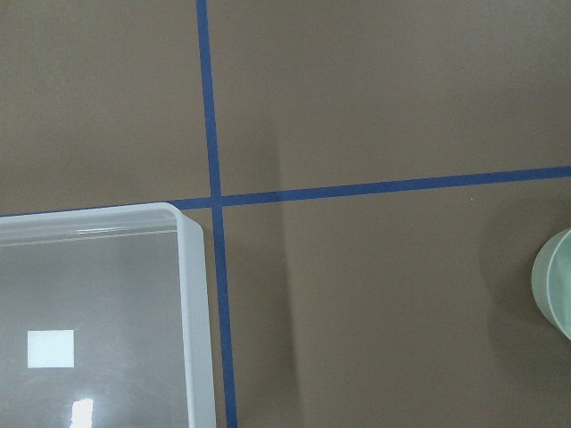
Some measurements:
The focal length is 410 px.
**Let me know the depth of the spot at 21,22.**
Looks like 41.6 centimetres.

**What's the range from the camera to the spot at 197,83?**
40.6 centimetres.

**distance camera the spot at 355,399**
38.5 centimetres from the camera.

**What's the depth to the spot at 119,53?**
Roughly 41.0 centimetres from the viewpoint.

**Quick sanity check: the spot at 449,110 more than 60 centimetres out from the camera? True or false?**
False

**Give the depth of the spot at 101,29 relative to the camera.**
Around 41.2 centimetres.

**Guess how far the spot at 318,197 is from the lens.**
The spot at 318,197 sits about 39.7 centimetres away.

**How far from the spot at 119,53 is the spot at 318,197?**
They're about 24.3 centimetres apart.

